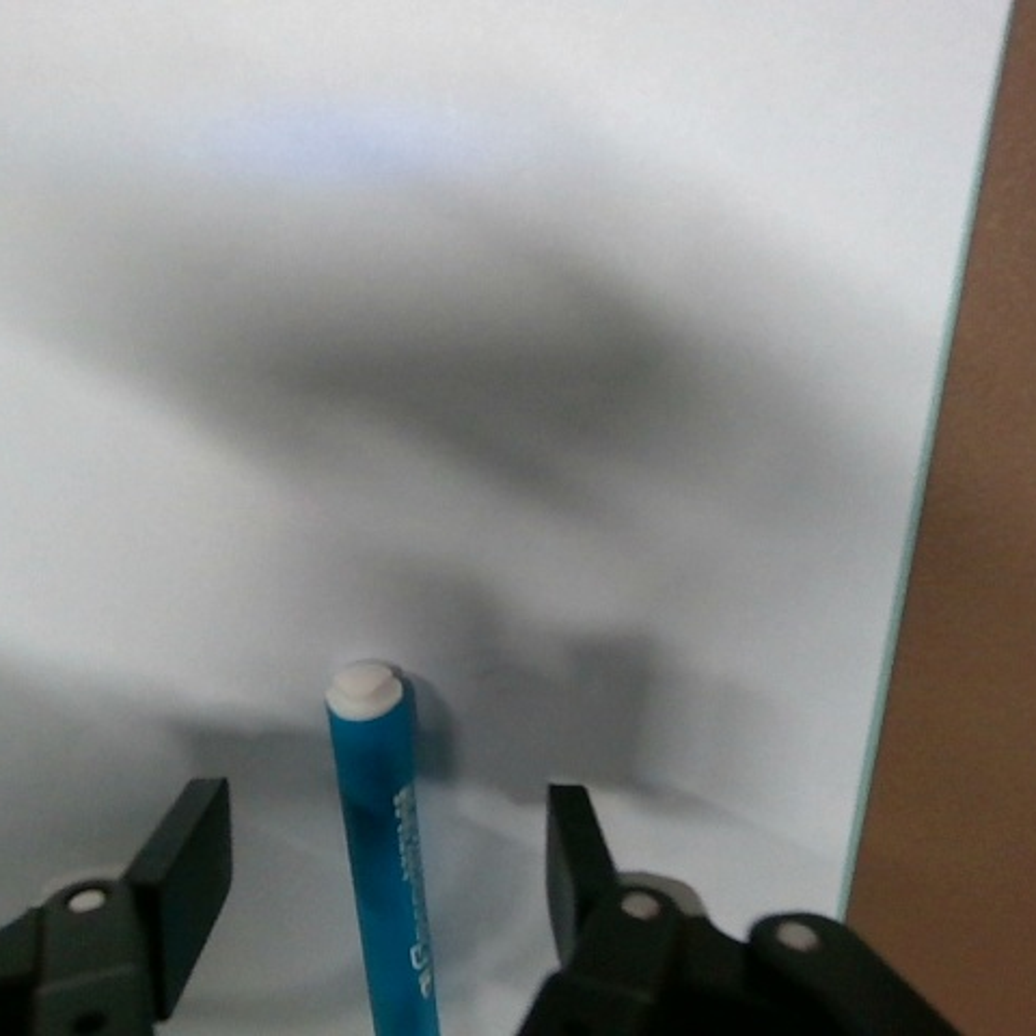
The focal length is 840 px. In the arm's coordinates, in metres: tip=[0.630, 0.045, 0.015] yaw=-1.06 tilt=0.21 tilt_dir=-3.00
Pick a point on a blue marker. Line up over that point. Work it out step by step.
Blue marker: at (383, 844)
Spot straight below the gripper: (393, 821)
Error right in the image ≈ -0.002 m
Error up in the image ≈ -0.006 m
Image right, in the arm's axes = (cos(yaw), sin(yaw)) = (cos(-1.06), sin(-1.06)) = (0.489, -0.872)
Image up, in the arm's axes = (-sin(yaw), cos(yaw)) = (0.872, 0.489)
Move = error right × image right + error up × image up = -0.002 × (0.489, -0.872) + (-0.006) × (0.872, 0.489) = (-0.006, -0.001) m
New position = tip + move = (0.630, 0.045) + (-0.006, -0.001) = (0.624, 0.044) m
Length of the move = √((-0.006)² + (-0.001)²) = 0.006 m
Lined up before the move (within 0.02 m)? 0.006 < 0.02, so yes
